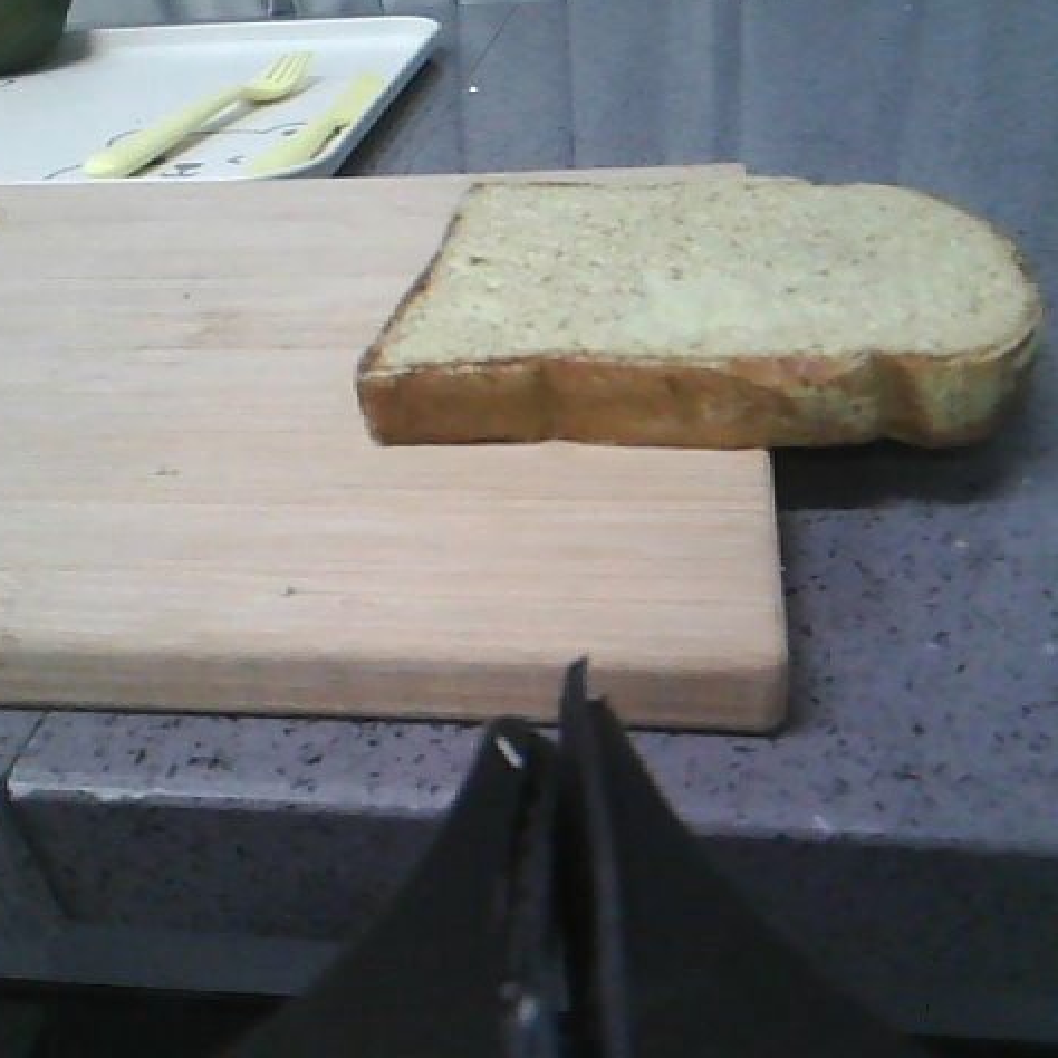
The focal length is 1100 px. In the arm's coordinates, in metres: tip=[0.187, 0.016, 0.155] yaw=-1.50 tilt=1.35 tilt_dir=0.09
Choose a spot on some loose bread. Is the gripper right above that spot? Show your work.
Loose bread: pixel (708, 311)
Where the gripper would land: (597, 1046)
Gap right in the image: about 0.034 m
Gap up in the image: about 0.144 m
Image right, in the arm's axes = (cos(yaw), sin(yaw)) = (cos(-1.50), sin(-1.50)) = (0.071, -0.997)
Image up, in the arm's axes = (-sin(yaw), cos(yaw)) = (0.997, 0.071)
Move = gap right * image right + gap up * image up = 0.034 * (0.071, -0.997) + 0.144 * (0.997, 0.071) = (0.146, -0.024) m
New position = tip + move = (0.187, 0.016) + (0.146, -0.024) = (0.333, -0.008) m
Length of the move = sqrt(0.146^2 + (-0.024)^2) = 0.148 m
Lined up (within 0.02 m)? 0.148 >= 0.02, so no
